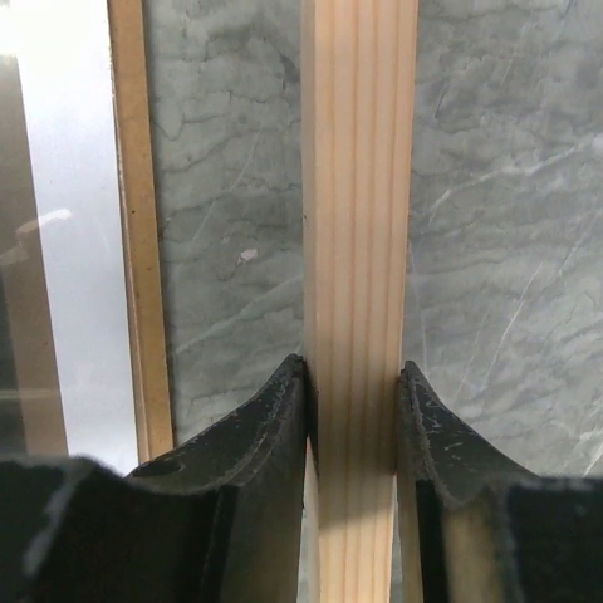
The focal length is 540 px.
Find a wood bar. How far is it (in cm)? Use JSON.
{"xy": [357, 32], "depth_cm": 9.9}
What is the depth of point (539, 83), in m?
0.158
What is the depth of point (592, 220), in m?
0.186
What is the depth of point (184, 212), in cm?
13.4
